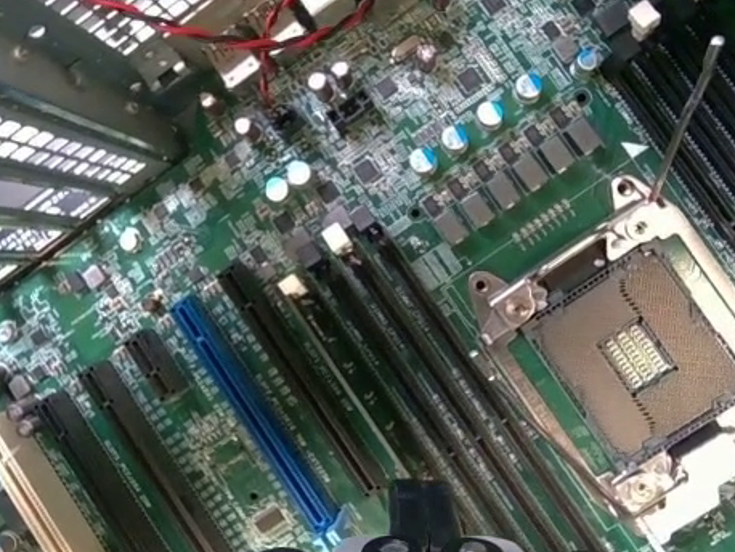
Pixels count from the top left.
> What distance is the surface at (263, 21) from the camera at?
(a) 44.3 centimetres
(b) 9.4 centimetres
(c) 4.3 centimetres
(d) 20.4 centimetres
(d) 20.4 centimetres
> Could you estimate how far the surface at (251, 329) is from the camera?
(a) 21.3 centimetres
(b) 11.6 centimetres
(a) 21.3 centimetres
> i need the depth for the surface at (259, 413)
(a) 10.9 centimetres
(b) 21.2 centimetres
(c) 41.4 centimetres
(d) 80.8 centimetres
(b) 21.2 centimetres
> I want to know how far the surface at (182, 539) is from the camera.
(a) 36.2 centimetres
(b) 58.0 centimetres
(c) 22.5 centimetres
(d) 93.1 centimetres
(c) 22.5 centimetres
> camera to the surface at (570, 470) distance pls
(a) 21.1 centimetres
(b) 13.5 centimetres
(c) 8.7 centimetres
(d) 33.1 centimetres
(a) 21.1 centimetres
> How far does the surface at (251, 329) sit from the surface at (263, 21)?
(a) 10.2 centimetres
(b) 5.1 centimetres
(a) 10.2 centimetres
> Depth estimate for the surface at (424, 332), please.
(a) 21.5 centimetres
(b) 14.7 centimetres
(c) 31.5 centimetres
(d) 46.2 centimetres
(a) 21.5 centimetres
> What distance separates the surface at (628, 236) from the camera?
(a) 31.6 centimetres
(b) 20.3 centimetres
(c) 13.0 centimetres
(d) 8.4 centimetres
(b) 20.3 centimetres
